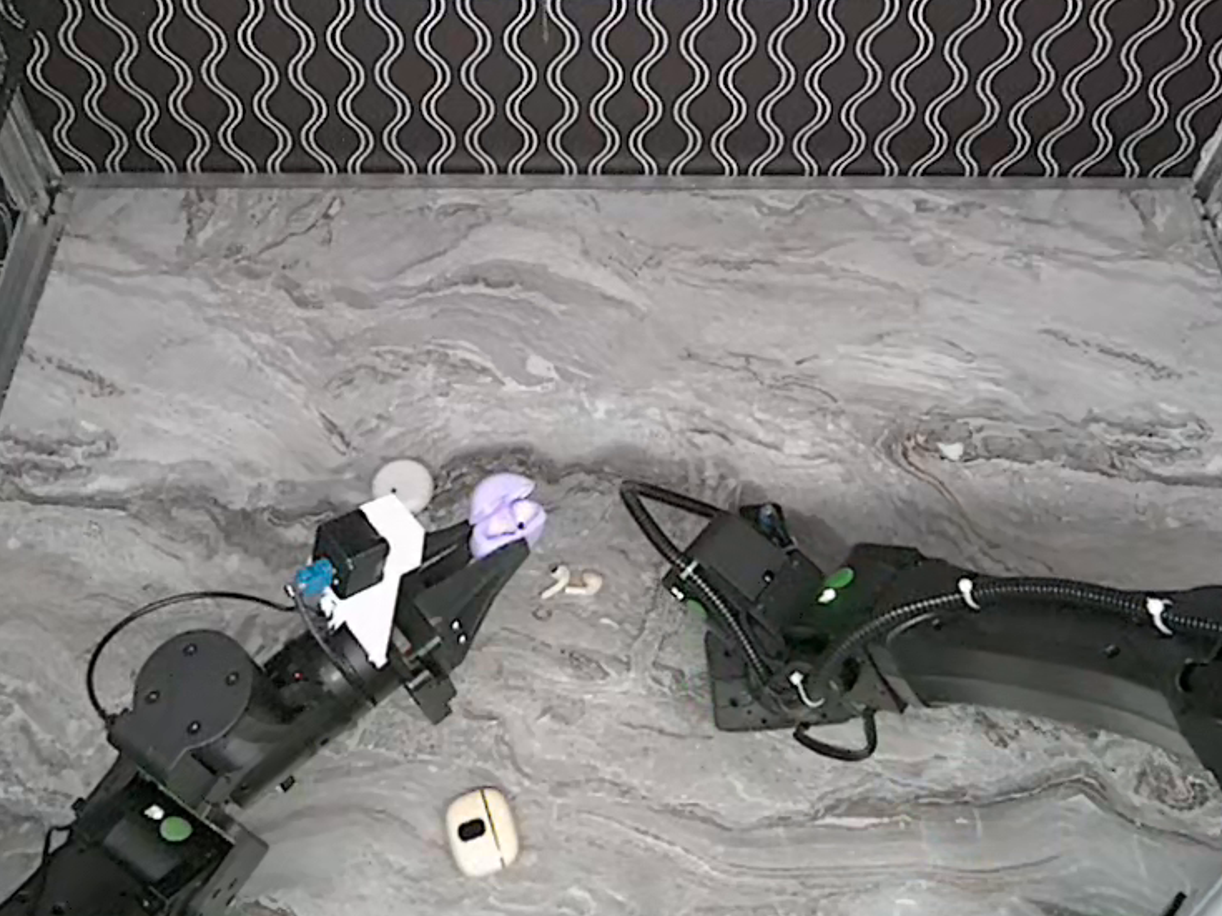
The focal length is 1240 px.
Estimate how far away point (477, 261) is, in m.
1.170
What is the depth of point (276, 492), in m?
1.014
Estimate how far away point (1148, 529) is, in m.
0.997
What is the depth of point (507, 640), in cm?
93.0
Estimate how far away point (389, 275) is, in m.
1.158
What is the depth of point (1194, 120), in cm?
120.9
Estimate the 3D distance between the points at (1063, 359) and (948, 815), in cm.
42.8
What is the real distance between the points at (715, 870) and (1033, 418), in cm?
47.0
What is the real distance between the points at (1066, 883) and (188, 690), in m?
0.602
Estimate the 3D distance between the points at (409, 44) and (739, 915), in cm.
77.3
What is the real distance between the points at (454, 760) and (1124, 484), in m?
0.584
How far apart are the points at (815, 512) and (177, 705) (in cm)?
56.7
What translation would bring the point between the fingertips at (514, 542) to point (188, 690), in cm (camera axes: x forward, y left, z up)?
-13.5, 14.9, -4.5
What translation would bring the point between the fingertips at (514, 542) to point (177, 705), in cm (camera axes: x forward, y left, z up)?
-13.8, 15.3, -5.1
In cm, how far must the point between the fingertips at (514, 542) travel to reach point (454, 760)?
24.2
